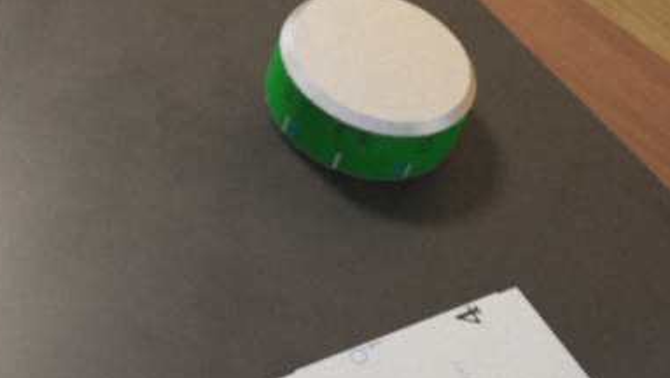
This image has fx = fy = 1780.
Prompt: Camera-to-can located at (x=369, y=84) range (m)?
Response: 0.725

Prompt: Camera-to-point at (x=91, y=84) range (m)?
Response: 0.732

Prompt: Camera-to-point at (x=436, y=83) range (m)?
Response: 0.737

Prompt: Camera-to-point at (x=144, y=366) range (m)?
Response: 0.644

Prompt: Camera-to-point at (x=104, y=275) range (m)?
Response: 0.667

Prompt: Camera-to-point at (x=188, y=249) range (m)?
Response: 0.687

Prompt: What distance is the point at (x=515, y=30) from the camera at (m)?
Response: 0.831

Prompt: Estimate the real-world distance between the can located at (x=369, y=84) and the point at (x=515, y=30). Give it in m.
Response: 0.131

